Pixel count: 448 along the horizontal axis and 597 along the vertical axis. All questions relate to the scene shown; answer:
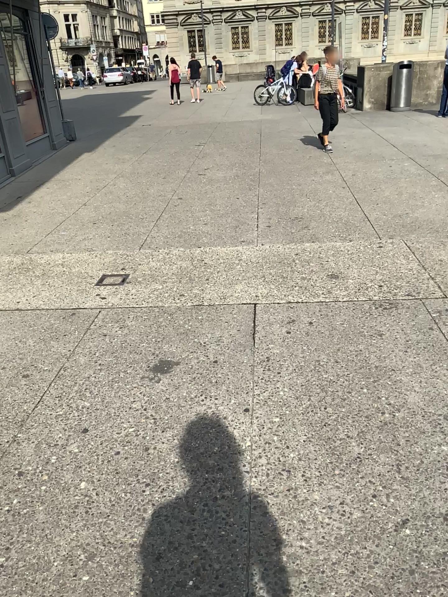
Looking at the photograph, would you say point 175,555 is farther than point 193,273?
No

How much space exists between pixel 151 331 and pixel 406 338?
1.58 metres

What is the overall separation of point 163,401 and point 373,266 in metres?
2.24

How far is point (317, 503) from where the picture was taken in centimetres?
187

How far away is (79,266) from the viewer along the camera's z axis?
177 inches

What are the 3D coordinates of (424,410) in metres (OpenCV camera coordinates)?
(0.94, 0.55, 2.32)

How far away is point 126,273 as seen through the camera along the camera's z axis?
4.27 m

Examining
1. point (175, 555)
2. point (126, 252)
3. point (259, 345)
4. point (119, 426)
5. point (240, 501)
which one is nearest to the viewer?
point (175, 555)

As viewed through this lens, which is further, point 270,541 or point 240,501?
point 240,501

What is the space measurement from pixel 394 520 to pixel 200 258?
9.80 feet

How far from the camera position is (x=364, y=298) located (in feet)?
11.4

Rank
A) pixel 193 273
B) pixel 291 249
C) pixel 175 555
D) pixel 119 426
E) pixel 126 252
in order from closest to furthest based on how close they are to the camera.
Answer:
pixel 175 555, pixel 119 426, pixel 193 273, pixel 291 249, pixel 126 252

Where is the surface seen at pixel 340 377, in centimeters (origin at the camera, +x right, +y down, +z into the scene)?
(62, 45, 261)

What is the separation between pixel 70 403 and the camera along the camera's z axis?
2.56 metres

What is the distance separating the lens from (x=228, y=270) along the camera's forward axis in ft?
13.6

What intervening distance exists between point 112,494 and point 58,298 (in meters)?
2.20

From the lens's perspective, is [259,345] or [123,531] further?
[259,345]

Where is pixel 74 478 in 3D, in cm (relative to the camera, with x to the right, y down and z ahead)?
(-62, 78, 208)

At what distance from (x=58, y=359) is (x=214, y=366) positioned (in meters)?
0.96

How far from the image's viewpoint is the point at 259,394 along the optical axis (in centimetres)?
254

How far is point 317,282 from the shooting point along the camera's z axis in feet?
12.4

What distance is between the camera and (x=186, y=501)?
192 cm

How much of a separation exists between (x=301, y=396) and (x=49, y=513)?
1.25 m
